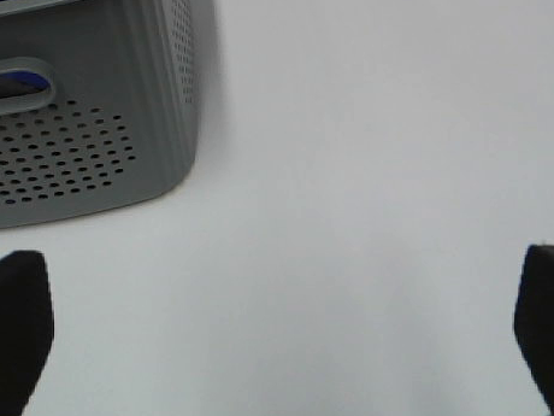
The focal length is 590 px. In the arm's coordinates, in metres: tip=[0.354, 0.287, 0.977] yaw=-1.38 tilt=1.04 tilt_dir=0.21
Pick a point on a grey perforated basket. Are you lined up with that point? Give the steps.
Grey perforated basket: at (47, 148)
Spot straight below the gripper: below the image
Gap right in the image ≈ -0.145 m
Gap up in the image ≈ 0.168 m
Image right, in the arm's axes = (cos(yaw), sin(yaw)) = (cos(-1.38), sin(-1.38)) = (0.190, -0.982)
Image up, in the arm's axes = (-sin(yaw), cos(yaw)) = (0.982, 0.190)
Move = gap right · image right + gap up · image up = -0.145 · (0.190, -0.982) + 0.168 · (0.982, 0.190) = (0.137, 0.174) m
Target = tip + move = (0.354, 0.287) + (0.137, 0.174) = (0.491, 0.461) m
Distance to move = √(0.137² + 0.174²) = 0.221 m
Lined up (within 0.02 m)? 0.221 ≥ 0.02, so no
